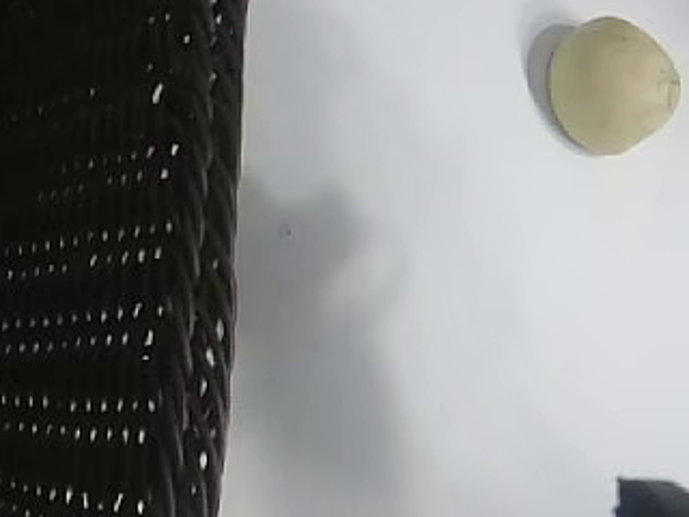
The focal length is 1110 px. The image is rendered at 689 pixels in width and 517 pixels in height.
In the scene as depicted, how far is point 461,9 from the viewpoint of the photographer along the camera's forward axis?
59.4 cm

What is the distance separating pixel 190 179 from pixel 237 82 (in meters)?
0.035

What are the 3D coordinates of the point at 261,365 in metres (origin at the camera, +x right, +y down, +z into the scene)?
(-0.034, 0.044, 0.456)

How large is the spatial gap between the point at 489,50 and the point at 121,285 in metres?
0.352

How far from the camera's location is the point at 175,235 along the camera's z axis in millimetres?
291

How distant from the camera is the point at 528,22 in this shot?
2.077ft

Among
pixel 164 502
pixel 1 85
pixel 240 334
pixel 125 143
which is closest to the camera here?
pixel 164 502

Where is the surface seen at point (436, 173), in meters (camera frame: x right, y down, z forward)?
(0.045, -0.042, 0.554)

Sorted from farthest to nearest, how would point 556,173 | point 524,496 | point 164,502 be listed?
point 556,173
point 524,496
point 164,502

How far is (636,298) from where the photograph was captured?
64.4 centimetres

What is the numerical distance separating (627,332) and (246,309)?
0.868 ft

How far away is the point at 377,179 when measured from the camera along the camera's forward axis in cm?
52.6

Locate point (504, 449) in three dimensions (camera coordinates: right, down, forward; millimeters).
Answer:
(78, 93, 542)

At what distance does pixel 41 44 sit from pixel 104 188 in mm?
71

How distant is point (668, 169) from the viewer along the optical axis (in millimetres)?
699

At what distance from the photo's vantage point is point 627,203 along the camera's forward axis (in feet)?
2.168

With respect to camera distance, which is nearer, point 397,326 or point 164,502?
point 164,502

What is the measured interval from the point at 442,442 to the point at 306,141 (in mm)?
152

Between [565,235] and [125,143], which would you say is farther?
[565,235]

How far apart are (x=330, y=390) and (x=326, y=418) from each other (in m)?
0.012

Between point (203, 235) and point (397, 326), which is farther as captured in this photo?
point (397, 326)

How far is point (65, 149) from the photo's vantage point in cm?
34.0

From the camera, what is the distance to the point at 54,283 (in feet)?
1.064
